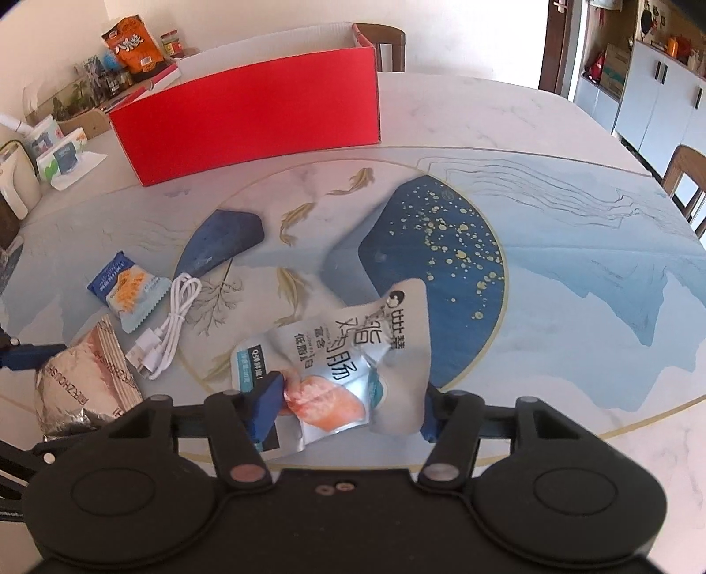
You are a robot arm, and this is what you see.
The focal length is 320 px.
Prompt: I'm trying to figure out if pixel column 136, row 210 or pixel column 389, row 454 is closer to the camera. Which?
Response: pixel column 389, row 454

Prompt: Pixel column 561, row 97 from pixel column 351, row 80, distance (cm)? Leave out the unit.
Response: 46.3

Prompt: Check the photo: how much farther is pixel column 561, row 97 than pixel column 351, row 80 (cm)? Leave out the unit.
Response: 17.3

